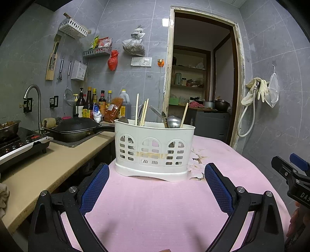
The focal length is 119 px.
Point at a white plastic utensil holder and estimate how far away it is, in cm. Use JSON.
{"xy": [153, 150], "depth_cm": 24.6}
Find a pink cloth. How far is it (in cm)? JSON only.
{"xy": [155, 203], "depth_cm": 18.5}
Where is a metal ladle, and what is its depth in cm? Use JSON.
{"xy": [173, 121], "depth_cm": 29.7}
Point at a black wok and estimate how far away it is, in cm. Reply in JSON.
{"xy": [77, 128], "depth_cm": 48.7}
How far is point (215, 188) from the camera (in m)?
0.081
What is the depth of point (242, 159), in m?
0.358
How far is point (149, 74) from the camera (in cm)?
89.3
